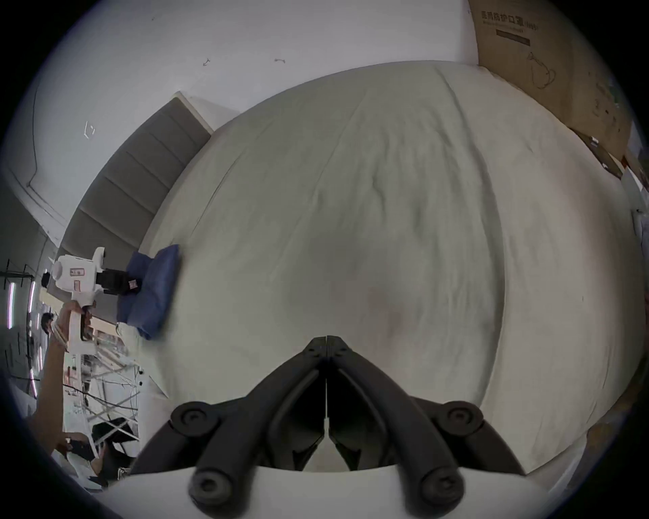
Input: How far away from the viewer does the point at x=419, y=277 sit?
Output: around 15.5 cm
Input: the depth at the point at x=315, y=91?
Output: around 49.3 cm
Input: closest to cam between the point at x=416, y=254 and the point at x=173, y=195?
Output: the point at x=416, y=254
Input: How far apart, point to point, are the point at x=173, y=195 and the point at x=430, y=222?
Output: around 84.4 cm
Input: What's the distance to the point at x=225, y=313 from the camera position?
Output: around 22.0 cm
